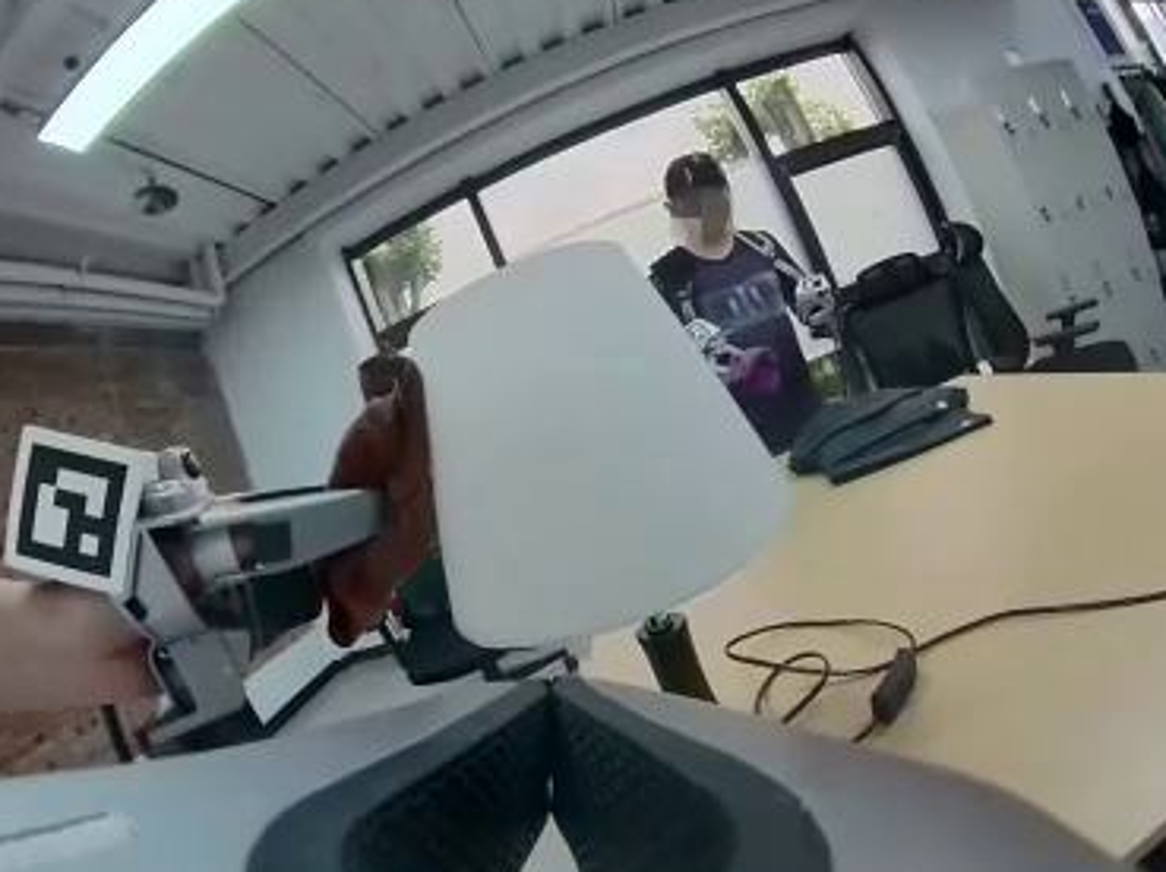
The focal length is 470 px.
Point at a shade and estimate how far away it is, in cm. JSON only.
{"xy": [601, 478], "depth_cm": 20.0}
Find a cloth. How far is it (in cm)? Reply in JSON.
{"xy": [387, 456], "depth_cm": 25.1}
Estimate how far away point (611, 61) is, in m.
2.132
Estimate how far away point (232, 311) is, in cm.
280.6
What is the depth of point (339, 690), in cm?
267.2
